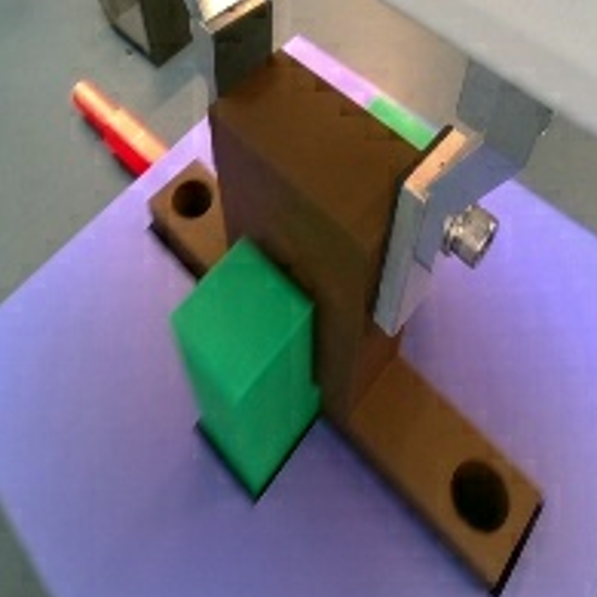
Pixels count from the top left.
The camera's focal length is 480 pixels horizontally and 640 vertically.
(1) Is the point at x=420, y=163 at less than 3 in from the camera? Return JSON.
Solution: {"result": false}
(2) Distance of the point at x=120, y=283 from the lens (inches)? Roughly is fine. Return JSON.
Solution: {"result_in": 8}
(3) Compute the depth of the point at x=595, y=286 in camera coordinates. Give it in inches. Roughly is fine. Return JSON.
Solution: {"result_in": 8}
